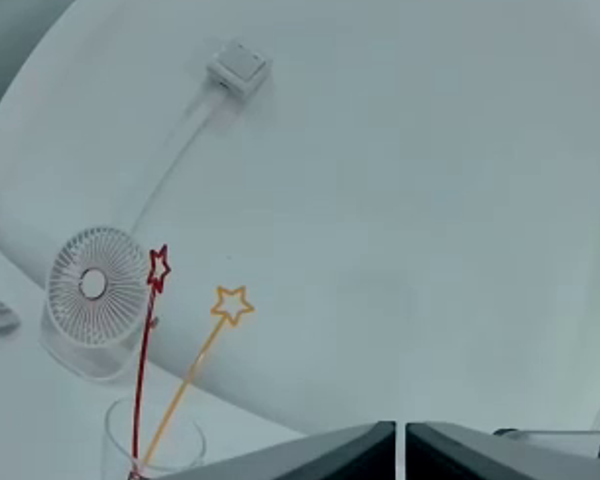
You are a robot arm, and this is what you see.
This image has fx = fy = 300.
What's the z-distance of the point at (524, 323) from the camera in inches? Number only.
26.3
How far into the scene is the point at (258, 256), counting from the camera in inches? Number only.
22.1
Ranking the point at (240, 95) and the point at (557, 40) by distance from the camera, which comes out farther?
point at (557, 40)
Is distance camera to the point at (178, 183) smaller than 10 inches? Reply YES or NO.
NO
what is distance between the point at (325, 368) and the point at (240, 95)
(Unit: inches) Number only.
21.6
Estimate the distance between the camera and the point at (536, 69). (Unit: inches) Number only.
24.9
